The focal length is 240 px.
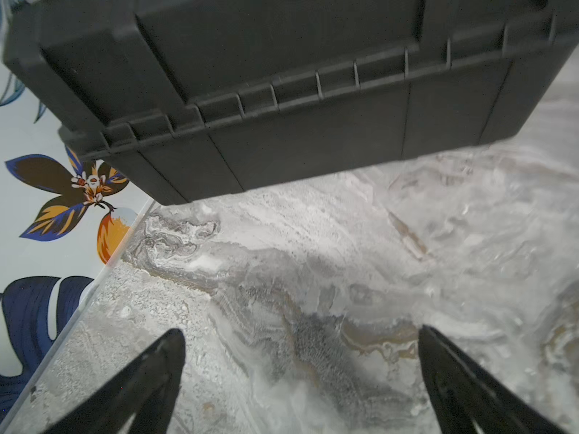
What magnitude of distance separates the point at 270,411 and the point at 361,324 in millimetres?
81

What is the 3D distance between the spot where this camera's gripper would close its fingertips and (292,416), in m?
0.10

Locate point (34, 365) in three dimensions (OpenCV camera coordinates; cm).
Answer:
(-24.2, 13.2, 25.2)

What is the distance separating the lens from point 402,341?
16.6 cm

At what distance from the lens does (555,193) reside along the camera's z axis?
187 millimetres

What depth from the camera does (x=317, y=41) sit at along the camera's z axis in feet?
0.49

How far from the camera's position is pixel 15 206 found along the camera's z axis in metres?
0.23

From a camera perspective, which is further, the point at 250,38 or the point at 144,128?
the point at 144,128

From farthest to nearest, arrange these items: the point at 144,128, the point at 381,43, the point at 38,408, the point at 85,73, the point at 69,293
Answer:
1. the point at 69,293
2. the point at 38,408
3. the point at 144,128
4. the point at 85,73
5. the point at 381,43

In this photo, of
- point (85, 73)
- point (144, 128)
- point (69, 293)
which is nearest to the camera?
point (85, 73)

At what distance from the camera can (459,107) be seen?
0.18 metres

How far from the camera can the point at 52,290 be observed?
263 millimetres

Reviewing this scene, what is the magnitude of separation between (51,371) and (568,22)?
45.8 cm

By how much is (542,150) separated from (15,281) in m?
0.50

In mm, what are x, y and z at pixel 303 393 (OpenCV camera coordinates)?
(10, 110, 167)

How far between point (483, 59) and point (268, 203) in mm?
205

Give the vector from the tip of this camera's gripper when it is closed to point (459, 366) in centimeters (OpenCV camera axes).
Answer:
(4.5, -0.4, -2.6)

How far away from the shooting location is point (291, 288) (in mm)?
207

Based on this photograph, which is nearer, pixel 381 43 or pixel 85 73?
pixel 381 43

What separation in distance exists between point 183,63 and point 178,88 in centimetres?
1.8

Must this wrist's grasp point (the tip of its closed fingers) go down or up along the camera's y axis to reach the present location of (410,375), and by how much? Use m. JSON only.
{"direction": "down", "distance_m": 0.048}

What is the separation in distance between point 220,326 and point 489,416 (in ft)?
0.61

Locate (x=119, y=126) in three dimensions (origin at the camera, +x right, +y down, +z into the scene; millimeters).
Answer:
(-135, -68, 199)

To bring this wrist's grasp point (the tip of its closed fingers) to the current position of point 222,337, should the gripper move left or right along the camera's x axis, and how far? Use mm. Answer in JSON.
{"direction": "left", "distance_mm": 59}

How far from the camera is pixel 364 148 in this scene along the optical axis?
0.712 ft

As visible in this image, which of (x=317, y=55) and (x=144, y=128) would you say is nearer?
(x=317, y=55)

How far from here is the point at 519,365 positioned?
5.62 inches
